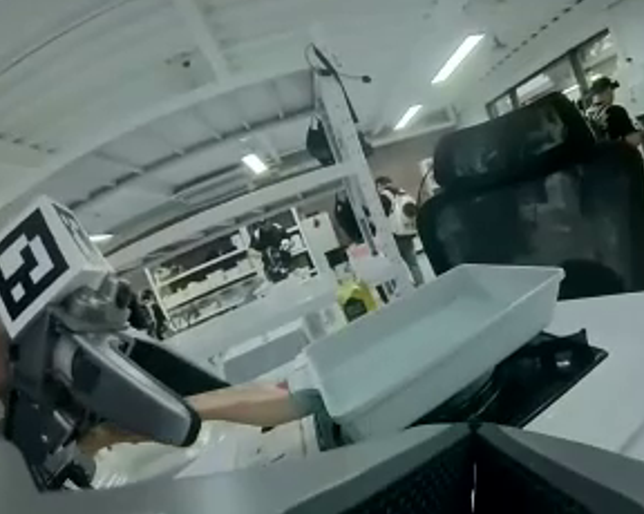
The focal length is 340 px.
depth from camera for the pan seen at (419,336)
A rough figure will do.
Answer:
0.3m from the camera.
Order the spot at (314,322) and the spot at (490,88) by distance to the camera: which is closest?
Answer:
That would be the spot at (314,322).
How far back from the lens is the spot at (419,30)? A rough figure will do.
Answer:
About 3.0m.
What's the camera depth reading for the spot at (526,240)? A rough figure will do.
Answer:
Looks like 0.6m.
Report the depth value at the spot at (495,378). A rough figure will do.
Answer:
It's about 0.2m away.
